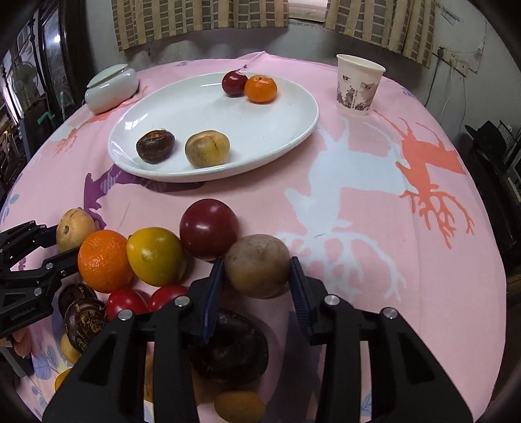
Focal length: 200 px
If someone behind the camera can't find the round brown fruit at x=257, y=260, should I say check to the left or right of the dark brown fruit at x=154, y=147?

Right.

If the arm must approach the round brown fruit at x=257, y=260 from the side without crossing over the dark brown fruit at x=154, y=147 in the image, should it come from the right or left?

Right.

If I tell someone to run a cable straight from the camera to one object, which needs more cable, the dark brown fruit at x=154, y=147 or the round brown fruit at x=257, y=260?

The dark brown fruit.

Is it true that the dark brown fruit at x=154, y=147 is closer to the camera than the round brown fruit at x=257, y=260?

No.

